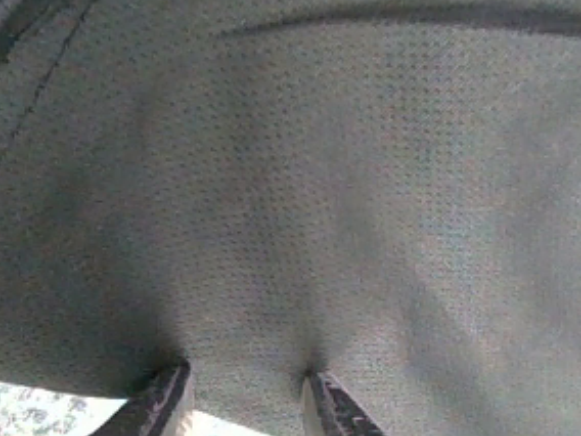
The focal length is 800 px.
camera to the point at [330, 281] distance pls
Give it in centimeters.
13.7 centimeters.
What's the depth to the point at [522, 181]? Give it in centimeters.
13.5 centimeters.
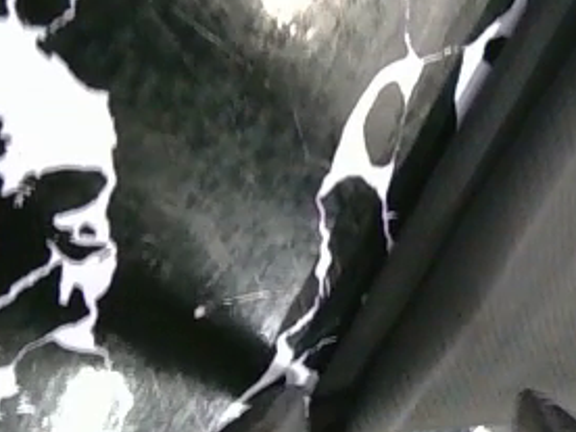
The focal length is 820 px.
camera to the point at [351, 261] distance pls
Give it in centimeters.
13.2 centimeters.
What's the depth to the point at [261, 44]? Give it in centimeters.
9.9 centimeters.
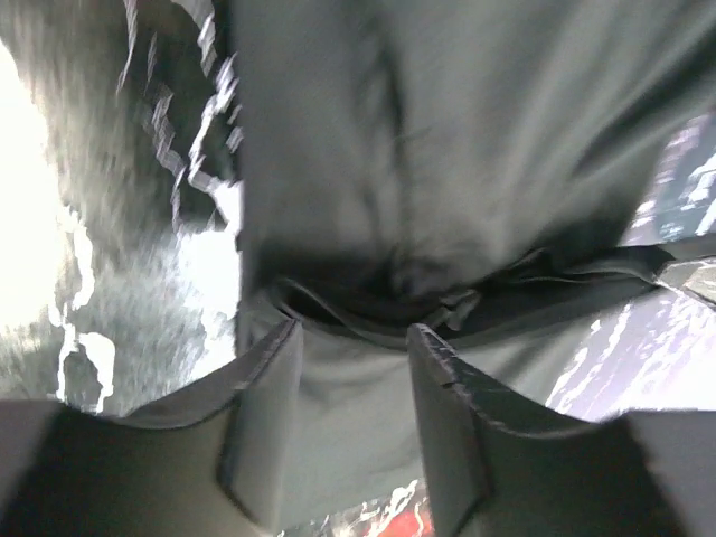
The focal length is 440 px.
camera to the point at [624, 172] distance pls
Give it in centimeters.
25.3 centimeters.
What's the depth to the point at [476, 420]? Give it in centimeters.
6.8 centimeters.
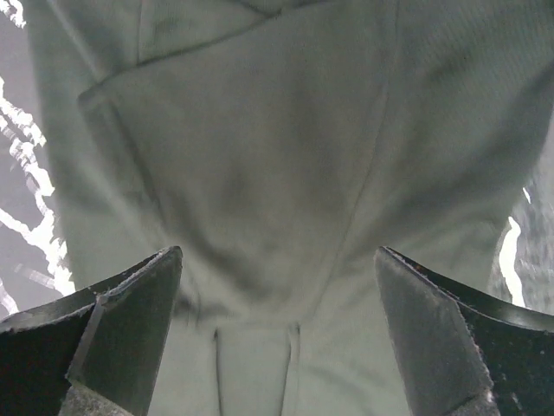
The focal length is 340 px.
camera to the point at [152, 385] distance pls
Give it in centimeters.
11.8 centimeters.
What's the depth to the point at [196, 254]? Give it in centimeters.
19.7 centimeters.
